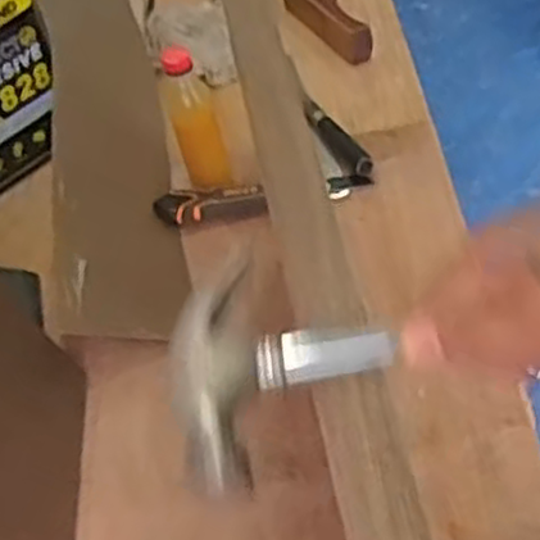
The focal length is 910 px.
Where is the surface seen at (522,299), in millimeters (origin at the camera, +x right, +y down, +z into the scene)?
(90, 10, 318)

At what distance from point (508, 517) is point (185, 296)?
41.2cm

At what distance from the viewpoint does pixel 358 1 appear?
127.3cm

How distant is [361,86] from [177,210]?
12.48 inches

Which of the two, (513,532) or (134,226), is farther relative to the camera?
(134,226)

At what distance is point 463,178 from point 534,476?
3.937ft

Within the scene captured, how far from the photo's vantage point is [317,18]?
1267mm

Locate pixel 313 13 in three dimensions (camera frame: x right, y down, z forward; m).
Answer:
(0.061, -0.345, 1.266)

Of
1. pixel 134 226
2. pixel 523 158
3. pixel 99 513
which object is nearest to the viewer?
pixel 99 513

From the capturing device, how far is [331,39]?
124.4 centimetres

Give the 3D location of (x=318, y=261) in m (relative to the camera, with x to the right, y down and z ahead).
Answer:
(0.021, -0.004, 0.397)

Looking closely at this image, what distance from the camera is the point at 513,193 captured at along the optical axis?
1.82m

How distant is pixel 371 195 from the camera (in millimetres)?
1015

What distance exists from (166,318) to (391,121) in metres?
0.38

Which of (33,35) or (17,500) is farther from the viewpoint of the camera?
(33,35)

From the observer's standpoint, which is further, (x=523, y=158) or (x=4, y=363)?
(x=523, y=158)

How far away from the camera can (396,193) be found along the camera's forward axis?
1.00 m

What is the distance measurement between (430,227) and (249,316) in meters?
0.60

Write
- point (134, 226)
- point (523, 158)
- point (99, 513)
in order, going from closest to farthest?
point (99, 513) < point (134, 226) < point (523, 158)

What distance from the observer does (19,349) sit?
2.654 ft

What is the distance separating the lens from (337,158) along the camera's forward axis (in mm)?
1058

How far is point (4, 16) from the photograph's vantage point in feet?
3.47

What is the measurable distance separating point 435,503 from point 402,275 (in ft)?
0.89
